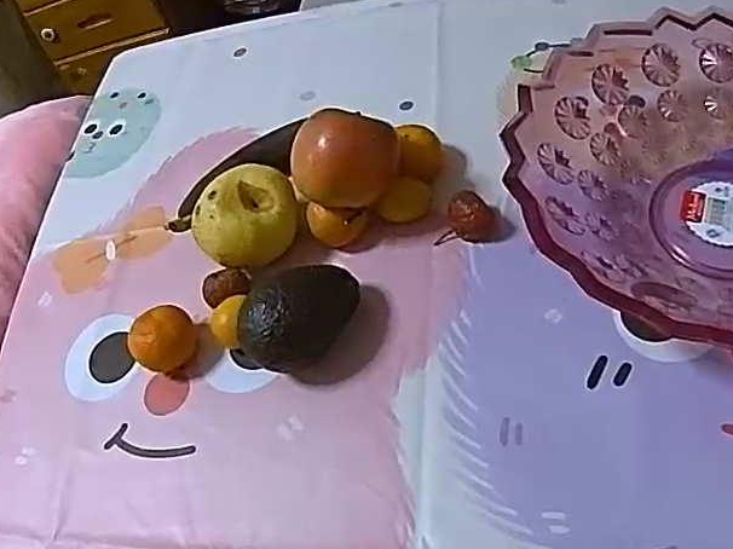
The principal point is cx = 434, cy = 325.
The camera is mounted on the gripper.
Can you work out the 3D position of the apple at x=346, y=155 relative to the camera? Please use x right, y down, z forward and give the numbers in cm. (-5.6, -11.5, 43.0)
